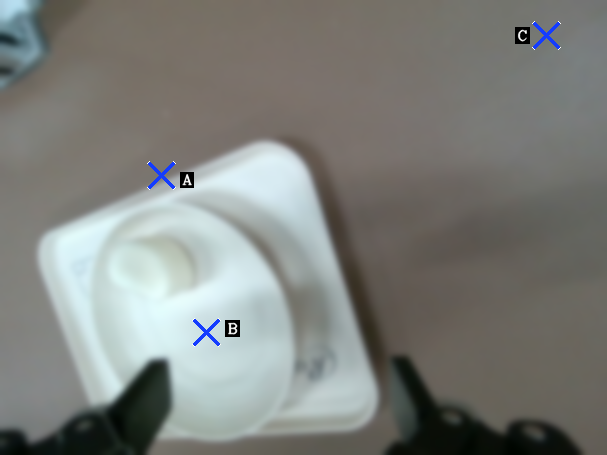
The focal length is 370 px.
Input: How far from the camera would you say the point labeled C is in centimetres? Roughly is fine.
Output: Approximately 20 cm
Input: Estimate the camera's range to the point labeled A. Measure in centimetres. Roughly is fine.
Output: Approximately 32 cm
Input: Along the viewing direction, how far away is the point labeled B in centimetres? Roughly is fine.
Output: Approximately 32 cm
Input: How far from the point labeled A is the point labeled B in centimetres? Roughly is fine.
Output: Approximately 14 cm
